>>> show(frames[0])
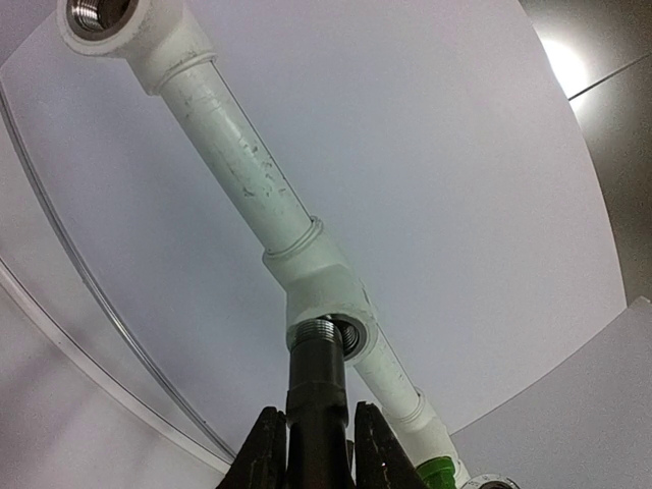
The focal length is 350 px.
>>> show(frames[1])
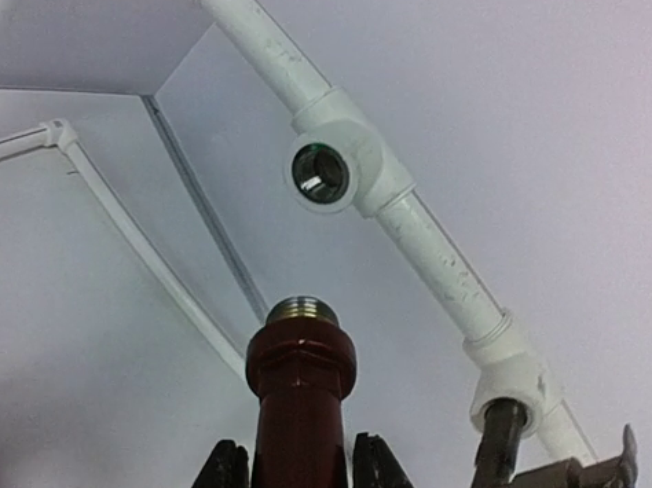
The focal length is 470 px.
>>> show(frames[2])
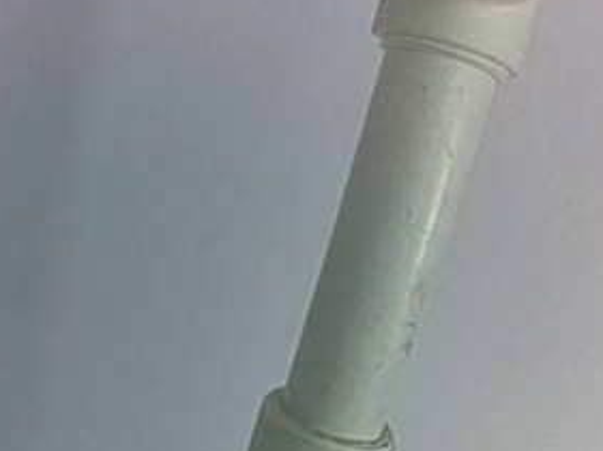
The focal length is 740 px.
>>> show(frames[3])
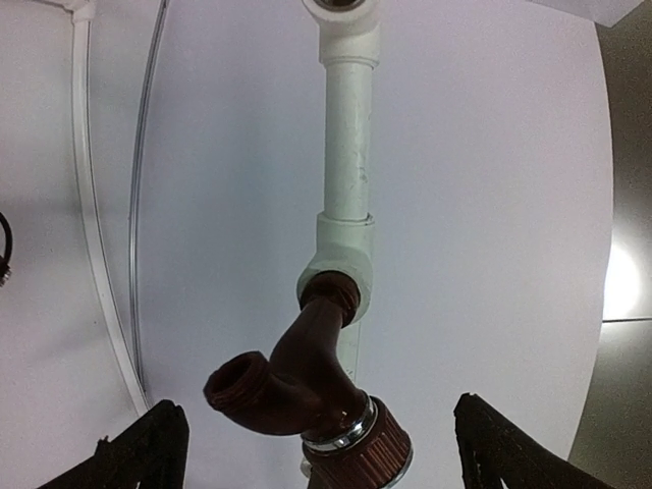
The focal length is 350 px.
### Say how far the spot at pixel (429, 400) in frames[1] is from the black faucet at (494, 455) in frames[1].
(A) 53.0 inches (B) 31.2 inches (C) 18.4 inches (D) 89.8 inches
(C) 18.4 inches

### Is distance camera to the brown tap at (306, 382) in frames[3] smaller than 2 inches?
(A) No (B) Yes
(A) No

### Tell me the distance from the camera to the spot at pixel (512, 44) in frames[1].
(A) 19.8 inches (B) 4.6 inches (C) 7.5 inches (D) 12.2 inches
(A) 19.8 inches

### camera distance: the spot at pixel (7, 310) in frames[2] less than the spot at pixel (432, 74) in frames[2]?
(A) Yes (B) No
(B) No

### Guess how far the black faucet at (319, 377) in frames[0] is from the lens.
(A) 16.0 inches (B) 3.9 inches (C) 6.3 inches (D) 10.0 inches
(B) 3.9 inches

